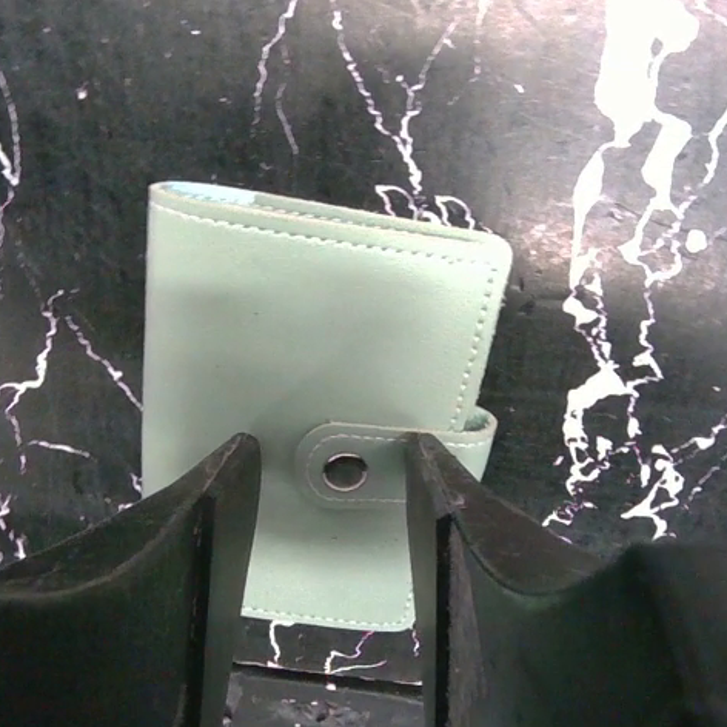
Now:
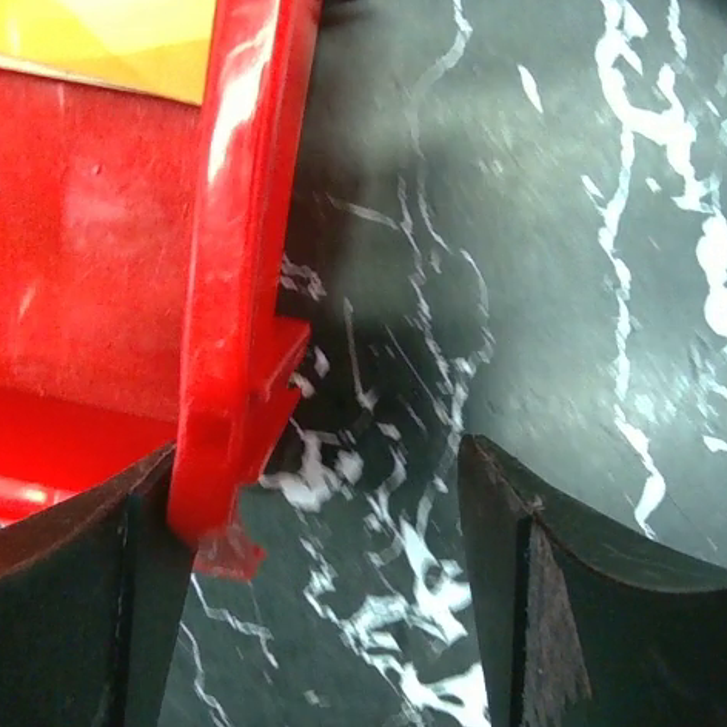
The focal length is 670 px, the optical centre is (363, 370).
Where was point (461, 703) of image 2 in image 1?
out of view
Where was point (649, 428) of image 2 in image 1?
out of view
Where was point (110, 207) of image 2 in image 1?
out of view
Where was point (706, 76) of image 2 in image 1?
out of view
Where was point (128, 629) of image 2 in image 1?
on the gripper
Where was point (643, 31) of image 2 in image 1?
out of view
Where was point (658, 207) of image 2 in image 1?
out of view
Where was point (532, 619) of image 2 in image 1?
on the gripper
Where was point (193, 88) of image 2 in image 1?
out of view
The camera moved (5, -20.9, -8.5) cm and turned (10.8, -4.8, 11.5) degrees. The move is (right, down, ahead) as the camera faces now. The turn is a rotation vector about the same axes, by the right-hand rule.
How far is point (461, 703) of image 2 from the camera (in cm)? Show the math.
Same point in image 1: out of view, so can't triangulate
Depth: about 20.4 cm
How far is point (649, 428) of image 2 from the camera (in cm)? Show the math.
Same point in image 1: out of view, so can't triangulate
Depth: about 17.7 cm
